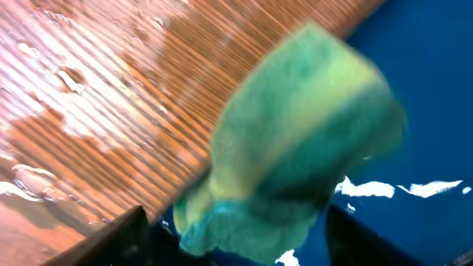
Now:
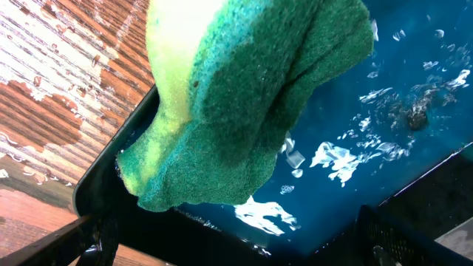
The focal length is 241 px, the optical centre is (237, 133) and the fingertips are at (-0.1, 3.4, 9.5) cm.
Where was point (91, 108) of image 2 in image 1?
[145, 162]
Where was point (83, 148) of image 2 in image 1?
[132, 195]
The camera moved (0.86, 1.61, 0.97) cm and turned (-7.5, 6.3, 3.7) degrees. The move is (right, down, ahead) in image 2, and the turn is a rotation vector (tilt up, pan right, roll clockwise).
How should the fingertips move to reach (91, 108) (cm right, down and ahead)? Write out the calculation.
Match in image 1: (145, 162)
Lens distortion: small
Corrected for the turn = (145, 162) rotated by (7.5, -6.3, -3.7) degrees = (115, 138)
Shift in y = 138 − 108 = 30 px
Pixels from centre = 138 − 133 = 5 px
Depth = (focal length × move down − pixels from centre × move ahead) ÷ shift = (241 × 1.61 − 5 × 0.97) ÷ 30 = (388.01 − 4.85) ÷ 30 = 383.16 ÷ 30 = 12.8 cm
Right of the camera = (x − centre x) × depth ÷ focal length = (91 − 237) × 12.8 ÷ 241 = -7.8 cm
Down from the camera = (y − centre y) × depth ÷ focal length = (108 − 133) × 12.8 ÷ 241 = -1.3 cm
Offset = (right, down, depth) − fingertips = (-7.8, -1.3, 12.8) − (-0.1, 3.4, 9.5) = (-7.7, -4.7, 3.3) cm
Is that point where the fingertips would close? no
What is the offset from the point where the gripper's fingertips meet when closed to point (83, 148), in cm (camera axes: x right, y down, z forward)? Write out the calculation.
Match in image 1: (132, 195)
Lens distortion: small
Corrected for the turn = (132, 195) rotated by (7.5, -6.3, -3.7) degrees = (106, 172)
Shift in y = 172 − 148 = 24 px
Pixels from centre = 172 − 133 = 39 px
Depth = (focal length × move down − pixels from centre × move ahead) ÷ shift = (241 × 1.61 − 39 × 0.97) ÷ 24 = (388.01 − 37.83) ÷ 24 = 350.18 ÷ 24 = 14.6 cm
Right of the camera = (x − centre x) × depth ÷ focal length = (83 − 237) × 14.6 ÷ 241 = -9.3 cm
Down from the camera = (y − centre y) × depth ÷ focal length = (148 − 133) × 14.6 ÷ 241 = 0.9 cm
Offset = (right, down, depth) − fingertips = (-9.3, 0.9, 14.6) − (-0.1, 3.4, 9.5) = (-9.2, -2.5, 5.1) cm
Is that point where the fingertips would close? no
